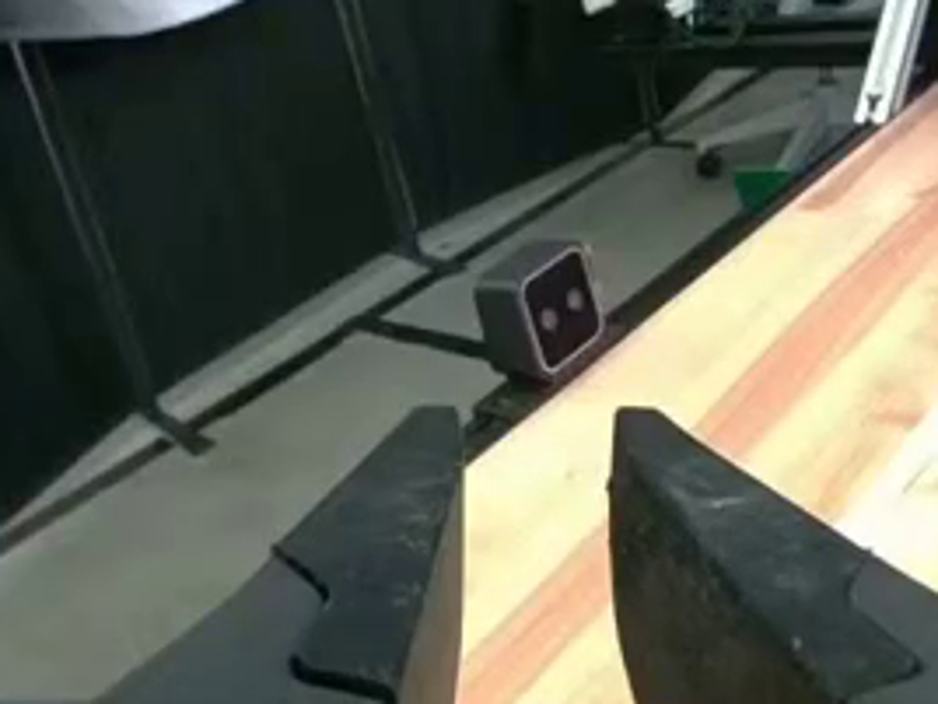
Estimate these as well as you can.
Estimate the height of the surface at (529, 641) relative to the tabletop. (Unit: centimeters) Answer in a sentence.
Its height is 0.0 centimetres.
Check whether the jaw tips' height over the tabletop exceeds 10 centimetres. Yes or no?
yes
